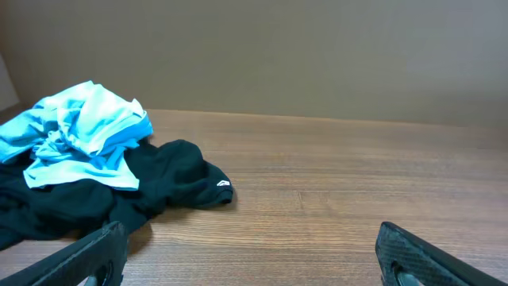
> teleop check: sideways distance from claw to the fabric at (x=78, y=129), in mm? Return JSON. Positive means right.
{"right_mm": -231}
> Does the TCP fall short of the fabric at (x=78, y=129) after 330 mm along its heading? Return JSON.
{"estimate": false}
